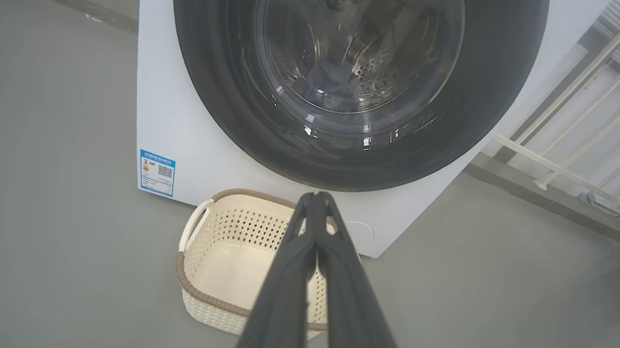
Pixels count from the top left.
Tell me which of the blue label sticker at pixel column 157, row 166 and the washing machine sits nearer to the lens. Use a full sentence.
In the comparison between the blue label sticker at pixel column 157, row 166 and the washing machine, the closer to the camera is the washing machine.

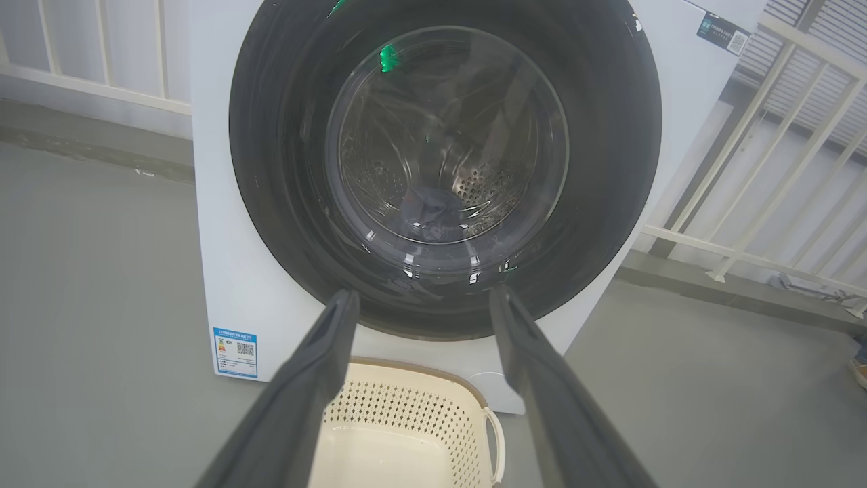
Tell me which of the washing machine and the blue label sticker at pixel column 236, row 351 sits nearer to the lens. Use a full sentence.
In the comparison between the washing machine and the blue label sticker at pixel column 236, row 351, the closer to the camera is the washing machine.

